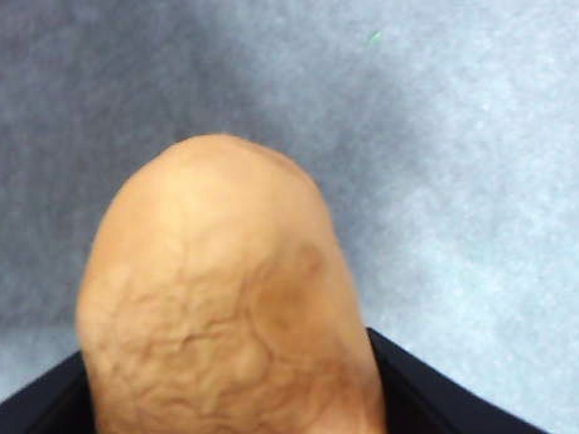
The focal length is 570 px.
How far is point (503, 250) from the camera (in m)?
0.154
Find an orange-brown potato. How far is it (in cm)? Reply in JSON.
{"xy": [232, 367], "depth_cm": 8.2}
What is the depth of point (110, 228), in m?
0.096
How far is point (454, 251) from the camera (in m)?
0.152
